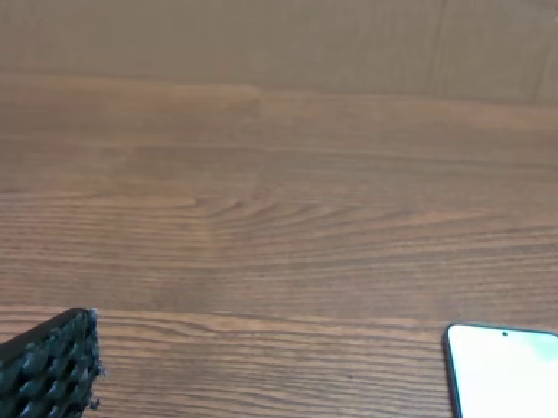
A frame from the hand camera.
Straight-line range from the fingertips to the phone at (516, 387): 0.219 m.
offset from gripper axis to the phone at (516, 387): 0.110 m to the right; 0.154 m down.
